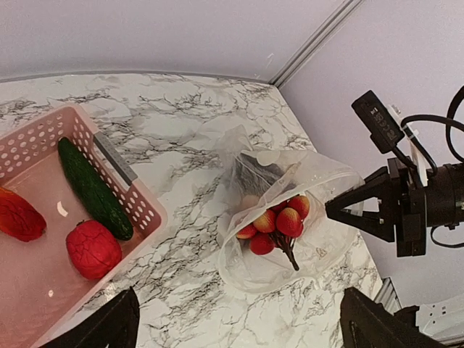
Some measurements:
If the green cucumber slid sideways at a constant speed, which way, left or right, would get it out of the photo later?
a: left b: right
b
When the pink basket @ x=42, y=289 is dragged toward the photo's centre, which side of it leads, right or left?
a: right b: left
a
